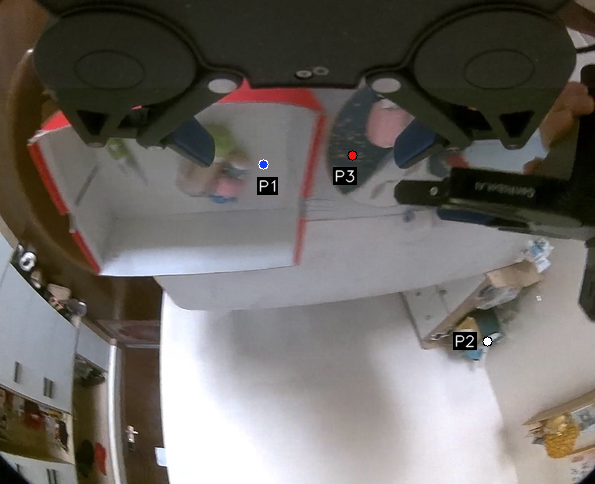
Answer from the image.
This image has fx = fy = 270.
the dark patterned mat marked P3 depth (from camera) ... 361 mm
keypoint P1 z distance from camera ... 344 mm
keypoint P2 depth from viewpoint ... 935 mm
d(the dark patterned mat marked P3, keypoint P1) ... 121 mm
